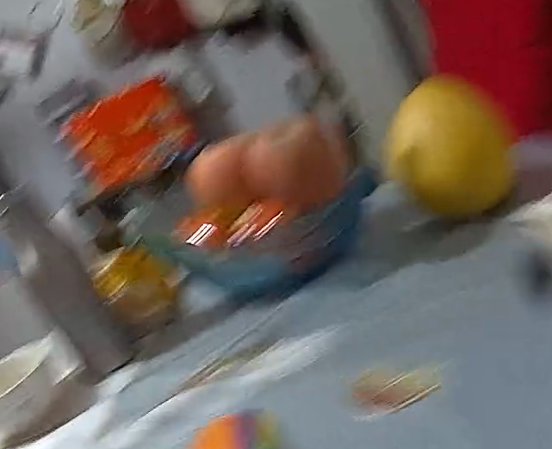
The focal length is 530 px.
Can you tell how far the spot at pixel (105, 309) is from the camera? Roughly 50.4cm.
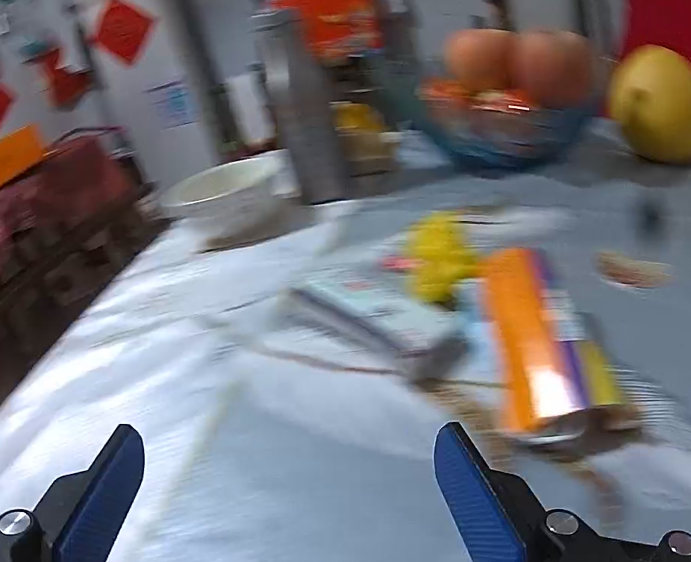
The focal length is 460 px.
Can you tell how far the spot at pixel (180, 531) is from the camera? Roughly 18.4cm.
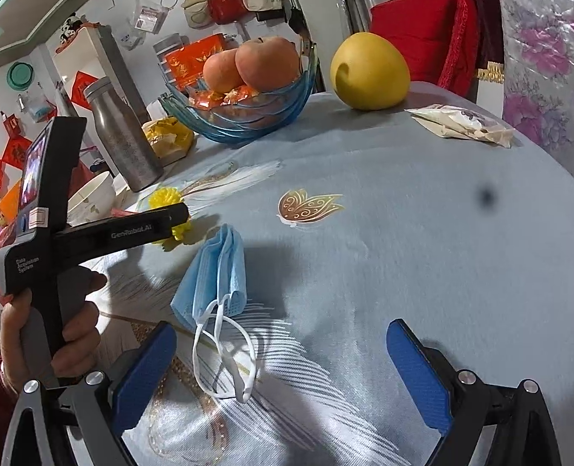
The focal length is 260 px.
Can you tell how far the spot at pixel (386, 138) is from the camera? Roughly 27.6cm.
